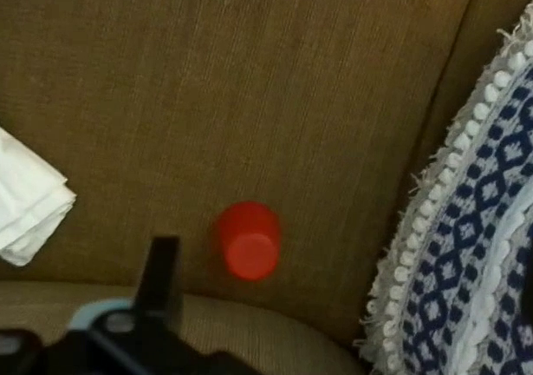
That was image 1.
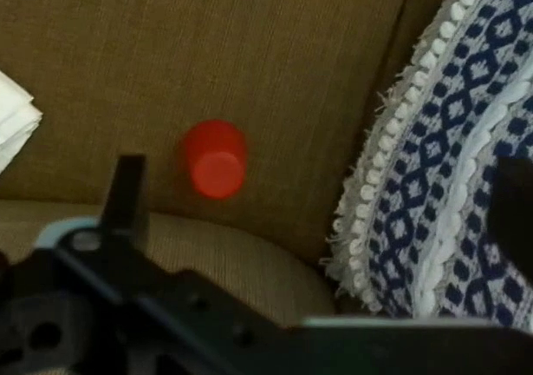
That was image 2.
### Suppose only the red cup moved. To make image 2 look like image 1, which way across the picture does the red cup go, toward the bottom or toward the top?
toward the bottom

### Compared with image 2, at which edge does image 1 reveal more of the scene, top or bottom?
top

